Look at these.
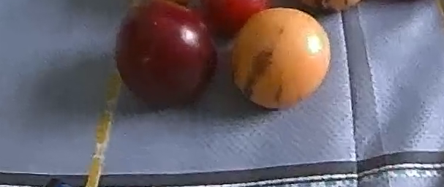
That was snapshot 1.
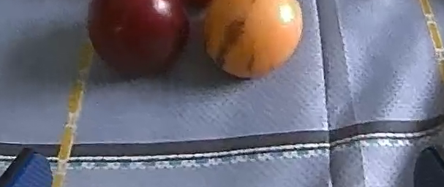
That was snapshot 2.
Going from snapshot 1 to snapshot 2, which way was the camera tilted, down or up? down
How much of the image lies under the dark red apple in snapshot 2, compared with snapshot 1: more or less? more
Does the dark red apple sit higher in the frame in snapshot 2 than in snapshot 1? yes
